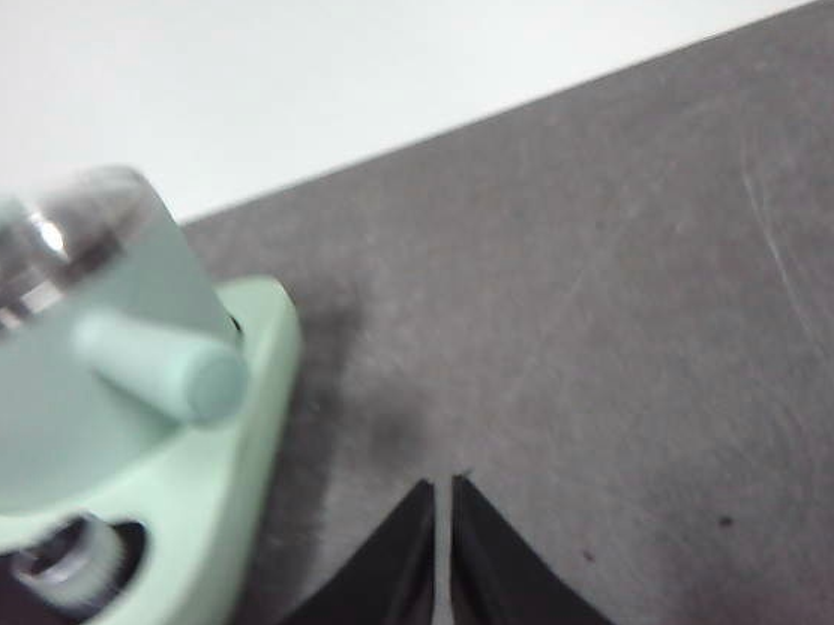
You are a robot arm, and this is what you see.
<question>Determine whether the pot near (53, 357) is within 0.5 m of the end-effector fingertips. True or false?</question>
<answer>True</answer>
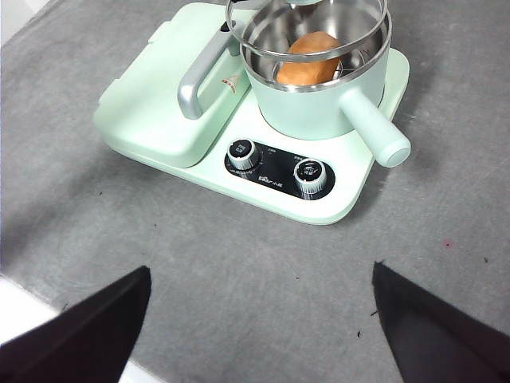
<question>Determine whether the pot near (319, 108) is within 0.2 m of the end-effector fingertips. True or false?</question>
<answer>False</answer>
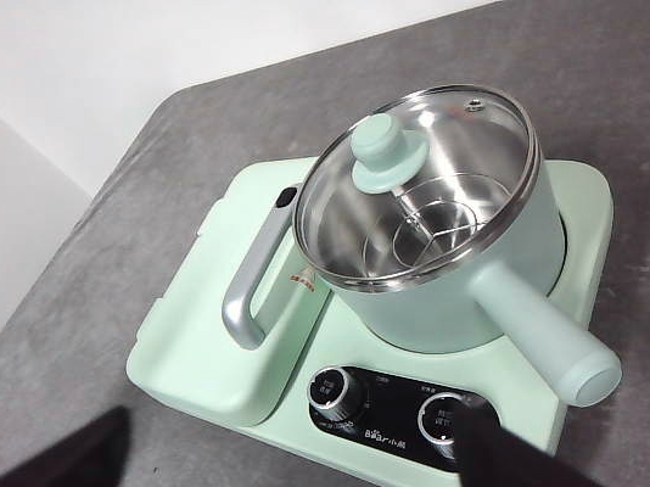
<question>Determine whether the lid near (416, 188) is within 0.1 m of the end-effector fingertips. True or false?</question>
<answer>False</answer>
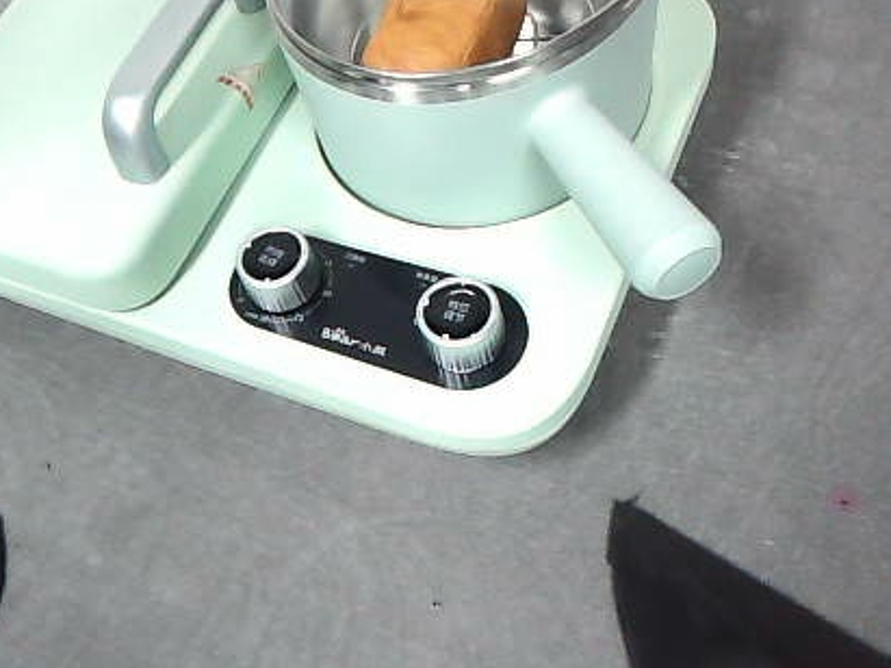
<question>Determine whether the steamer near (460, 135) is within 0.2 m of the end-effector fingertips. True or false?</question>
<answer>False</answer>
